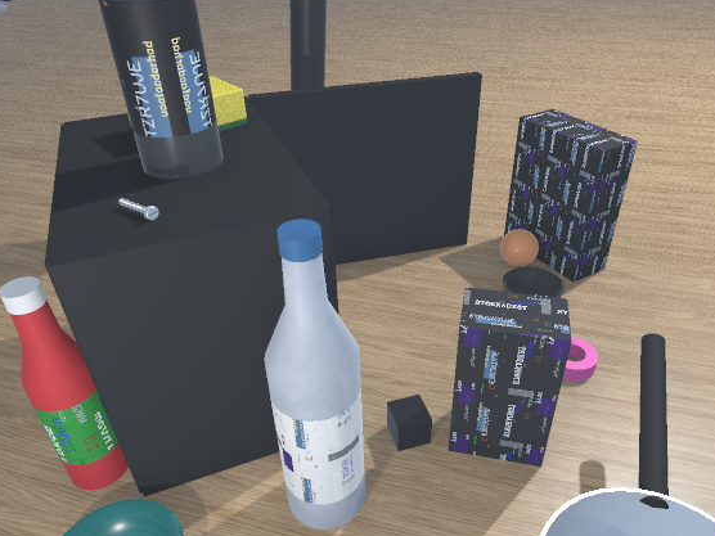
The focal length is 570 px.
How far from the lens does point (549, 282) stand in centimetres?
81.2

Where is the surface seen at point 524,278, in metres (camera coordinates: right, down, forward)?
(0.243, 0.015, 0.826)

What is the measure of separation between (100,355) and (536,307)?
37.8 centimetres

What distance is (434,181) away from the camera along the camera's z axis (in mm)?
851

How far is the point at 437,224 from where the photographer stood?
2.936 feet

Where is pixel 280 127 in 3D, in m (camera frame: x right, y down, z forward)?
(-0.101, -0.185, 0.753)

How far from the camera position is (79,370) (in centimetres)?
50.8

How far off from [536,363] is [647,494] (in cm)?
13.0

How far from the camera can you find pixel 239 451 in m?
0.581

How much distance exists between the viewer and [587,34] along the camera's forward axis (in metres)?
2.135

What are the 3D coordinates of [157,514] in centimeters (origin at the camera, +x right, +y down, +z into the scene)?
(-18.4, 22.7, 52.2)

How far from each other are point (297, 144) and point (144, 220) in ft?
1.133

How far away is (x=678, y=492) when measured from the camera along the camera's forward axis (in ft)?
1.791

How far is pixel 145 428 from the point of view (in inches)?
20.45

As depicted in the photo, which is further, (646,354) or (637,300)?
(637,300)

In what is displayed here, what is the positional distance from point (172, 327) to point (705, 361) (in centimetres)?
62.4

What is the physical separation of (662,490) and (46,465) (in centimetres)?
58.9

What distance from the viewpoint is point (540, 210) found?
2.796ft

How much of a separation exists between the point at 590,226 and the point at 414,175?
0.258 metres
